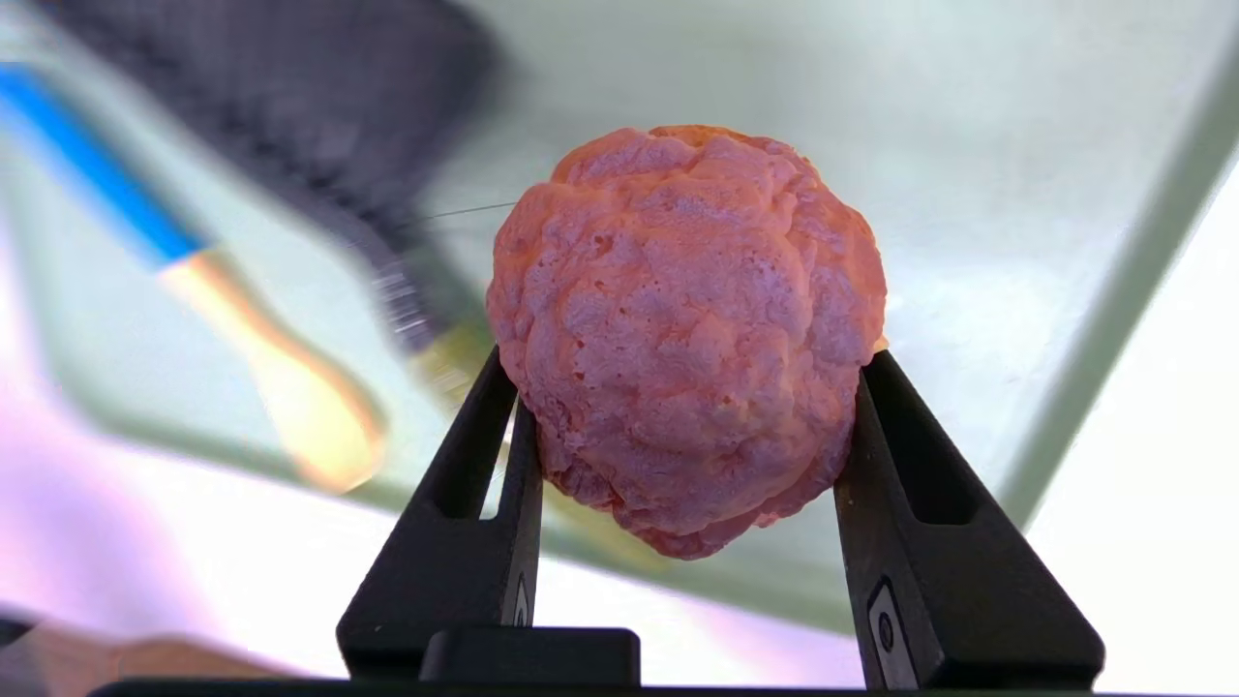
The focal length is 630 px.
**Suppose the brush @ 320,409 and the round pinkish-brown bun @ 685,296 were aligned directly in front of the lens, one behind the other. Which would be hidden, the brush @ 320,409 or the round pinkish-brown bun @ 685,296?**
the brush

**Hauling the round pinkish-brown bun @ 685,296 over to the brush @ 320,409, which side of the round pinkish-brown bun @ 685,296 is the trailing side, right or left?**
right

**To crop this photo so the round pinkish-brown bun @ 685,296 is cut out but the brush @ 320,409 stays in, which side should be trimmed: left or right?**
right

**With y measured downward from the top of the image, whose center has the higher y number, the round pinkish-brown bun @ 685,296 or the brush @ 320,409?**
the brush

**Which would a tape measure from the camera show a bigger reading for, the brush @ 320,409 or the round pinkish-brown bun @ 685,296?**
the brush

